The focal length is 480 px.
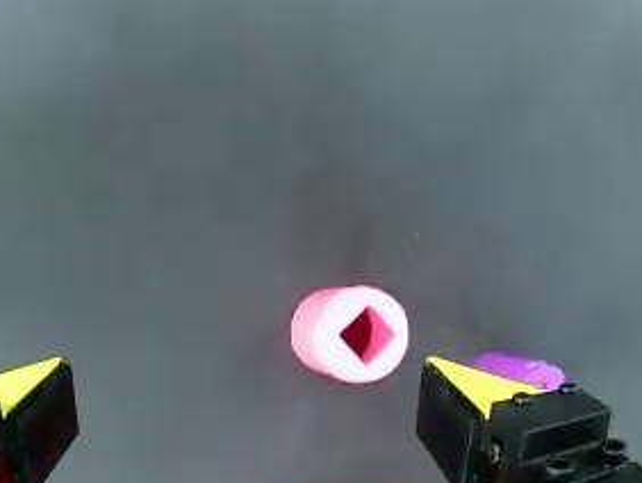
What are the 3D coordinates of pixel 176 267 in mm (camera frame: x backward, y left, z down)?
(-212, 65, 12)

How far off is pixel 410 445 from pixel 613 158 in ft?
0.703

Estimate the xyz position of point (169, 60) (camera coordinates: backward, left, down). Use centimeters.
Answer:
(-22.5, 7.6, -9.2)

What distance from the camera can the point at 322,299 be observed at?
0.643ft

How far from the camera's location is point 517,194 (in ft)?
0.822

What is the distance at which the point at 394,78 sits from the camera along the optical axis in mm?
247

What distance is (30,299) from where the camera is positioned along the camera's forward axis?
0.643ft

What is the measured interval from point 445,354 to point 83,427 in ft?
0.578

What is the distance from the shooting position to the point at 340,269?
226 mm

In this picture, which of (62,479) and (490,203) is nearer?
(62,479)

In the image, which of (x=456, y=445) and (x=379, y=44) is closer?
(x=456, y=445)

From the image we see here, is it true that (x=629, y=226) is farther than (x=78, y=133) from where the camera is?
Yes

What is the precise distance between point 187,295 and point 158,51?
4.94 inches

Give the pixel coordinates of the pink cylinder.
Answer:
(354, 333)

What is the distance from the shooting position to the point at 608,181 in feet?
0.869

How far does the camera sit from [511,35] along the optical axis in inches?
10.51

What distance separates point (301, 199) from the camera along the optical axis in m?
0.228

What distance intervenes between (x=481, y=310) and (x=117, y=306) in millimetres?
177
